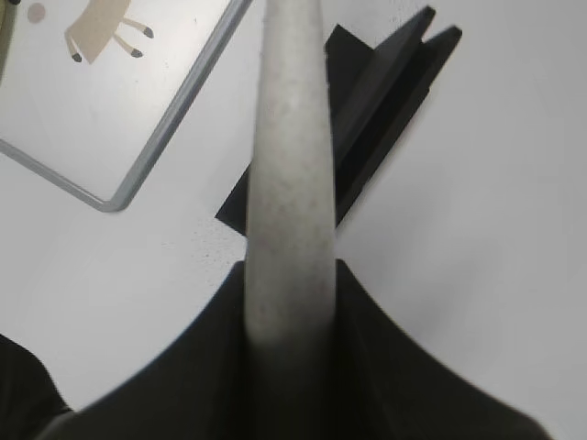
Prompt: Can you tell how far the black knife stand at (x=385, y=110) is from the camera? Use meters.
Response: 0.199 meters

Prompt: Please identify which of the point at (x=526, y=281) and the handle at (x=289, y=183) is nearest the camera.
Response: the handle at (x=289, y=183)

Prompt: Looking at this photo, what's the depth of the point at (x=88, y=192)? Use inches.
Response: 12.5 inches

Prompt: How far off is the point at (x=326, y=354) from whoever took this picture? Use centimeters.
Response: 9.0 centimeters

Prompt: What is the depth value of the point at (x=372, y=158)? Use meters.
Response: 0.199 meters

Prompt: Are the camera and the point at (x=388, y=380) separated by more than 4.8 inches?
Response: no

